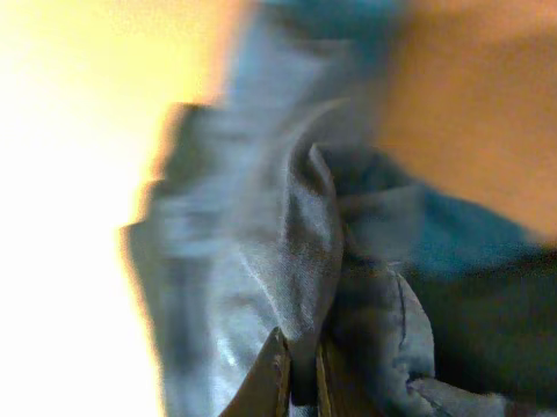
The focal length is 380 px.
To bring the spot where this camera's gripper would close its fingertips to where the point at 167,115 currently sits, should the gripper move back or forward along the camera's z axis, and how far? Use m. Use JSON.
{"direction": "forward", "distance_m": 0.322}

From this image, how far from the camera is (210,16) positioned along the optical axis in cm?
38.4

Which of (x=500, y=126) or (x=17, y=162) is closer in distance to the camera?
(x=500, y=126)

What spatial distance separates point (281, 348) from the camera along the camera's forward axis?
7.9 centimetres

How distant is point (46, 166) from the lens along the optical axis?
398 millimetres

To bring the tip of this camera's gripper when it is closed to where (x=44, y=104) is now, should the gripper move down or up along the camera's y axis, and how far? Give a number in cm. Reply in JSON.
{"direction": "up", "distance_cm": 13.3}

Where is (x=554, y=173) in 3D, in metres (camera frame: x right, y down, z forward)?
(0.149, -0.019, 0.191)

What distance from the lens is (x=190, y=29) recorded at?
388 millimetres

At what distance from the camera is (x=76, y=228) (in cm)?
43.9

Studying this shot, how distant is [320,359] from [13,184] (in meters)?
0.417

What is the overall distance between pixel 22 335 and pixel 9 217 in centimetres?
16.5

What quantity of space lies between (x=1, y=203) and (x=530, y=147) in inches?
18.01

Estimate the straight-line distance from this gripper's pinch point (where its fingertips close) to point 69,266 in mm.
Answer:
432

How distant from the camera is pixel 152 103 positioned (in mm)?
410

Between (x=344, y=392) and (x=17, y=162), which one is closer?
(x=344, y=392)

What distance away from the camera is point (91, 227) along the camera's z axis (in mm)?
442

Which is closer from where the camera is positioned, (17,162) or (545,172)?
(545,172)

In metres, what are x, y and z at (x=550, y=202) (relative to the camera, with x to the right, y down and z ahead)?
(0.145, -0.003, 0.188)

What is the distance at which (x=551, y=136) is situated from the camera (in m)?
0.187

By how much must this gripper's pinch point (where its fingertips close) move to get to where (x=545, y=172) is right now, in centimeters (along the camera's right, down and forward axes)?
(13.9, -5.5, 9.9)

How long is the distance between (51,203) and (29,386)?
237mm

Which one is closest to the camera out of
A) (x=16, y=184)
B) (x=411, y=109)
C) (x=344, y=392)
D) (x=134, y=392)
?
(x=344, y=392)

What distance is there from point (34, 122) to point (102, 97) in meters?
0.065

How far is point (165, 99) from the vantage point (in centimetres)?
41.0

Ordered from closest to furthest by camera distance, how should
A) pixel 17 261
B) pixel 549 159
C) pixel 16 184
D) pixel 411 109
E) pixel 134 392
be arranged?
pixel 549 159, pixel 411 109, pixel 134 392, pixel 16 184, pixel 17 261

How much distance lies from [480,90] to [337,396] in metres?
0.225

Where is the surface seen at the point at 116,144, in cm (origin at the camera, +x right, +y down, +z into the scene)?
(-17.1, -6.9, 41.5)
